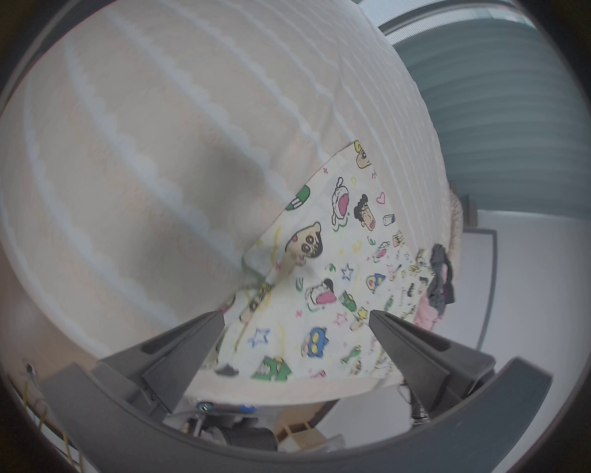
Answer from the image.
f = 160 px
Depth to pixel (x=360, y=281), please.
236 mm

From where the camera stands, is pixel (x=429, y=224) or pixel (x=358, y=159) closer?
Pixel (x=358, y=159)

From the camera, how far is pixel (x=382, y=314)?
79 mm

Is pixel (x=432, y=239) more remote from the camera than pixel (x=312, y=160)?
Yes

